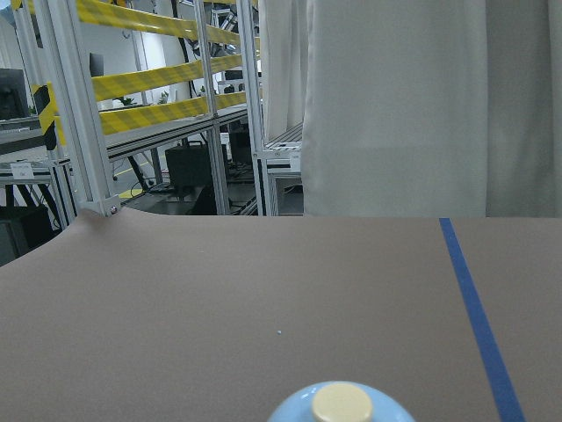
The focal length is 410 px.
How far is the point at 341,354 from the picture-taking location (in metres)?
0.240

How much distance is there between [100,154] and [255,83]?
615 millimetres

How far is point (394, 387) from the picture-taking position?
21.2 centimetres

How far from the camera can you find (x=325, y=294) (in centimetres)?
30.8

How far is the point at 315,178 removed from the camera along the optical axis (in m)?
1.036

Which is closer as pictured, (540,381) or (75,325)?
(540,381)

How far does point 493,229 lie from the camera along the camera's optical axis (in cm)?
38.7

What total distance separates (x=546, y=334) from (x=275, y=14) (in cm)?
116.4

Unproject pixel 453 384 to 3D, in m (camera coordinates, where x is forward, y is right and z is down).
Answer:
(0.209, 0.089, 0.088)

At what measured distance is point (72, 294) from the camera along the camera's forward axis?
0.346 meters

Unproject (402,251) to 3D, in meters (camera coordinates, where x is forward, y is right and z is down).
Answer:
(0.365, 0.109, 0.035)

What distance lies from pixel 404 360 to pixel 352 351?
1.18 inches

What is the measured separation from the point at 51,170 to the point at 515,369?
4.391 feet

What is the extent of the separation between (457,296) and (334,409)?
17.4cm

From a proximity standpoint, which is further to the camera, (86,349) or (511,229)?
(511,229)

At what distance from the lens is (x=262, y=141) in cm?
110.7

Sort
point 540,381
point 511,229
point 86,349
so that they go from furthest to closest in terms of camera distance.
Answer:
point 511,229 > point 86,349 > point 540,381

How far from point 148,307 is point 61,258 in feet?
0.552

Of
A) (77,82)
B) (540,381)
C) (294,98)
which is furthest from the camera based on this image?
(294,98)

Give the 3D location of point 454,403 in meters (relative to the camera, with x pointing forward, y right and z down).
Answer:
(0.197, 0.084, 0.093)

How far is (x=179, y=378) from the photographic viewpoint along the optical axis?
23.5 centimetres

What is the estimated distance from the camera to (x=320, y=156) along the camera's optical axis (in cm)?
100.9
